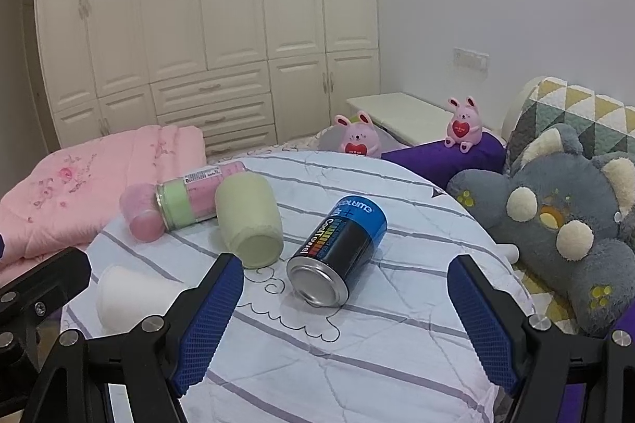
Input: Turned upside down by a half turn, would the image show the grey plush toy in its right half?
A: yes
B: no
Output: B
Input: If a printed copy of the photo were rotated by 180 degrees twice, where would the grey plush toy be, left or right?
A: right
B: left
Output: A
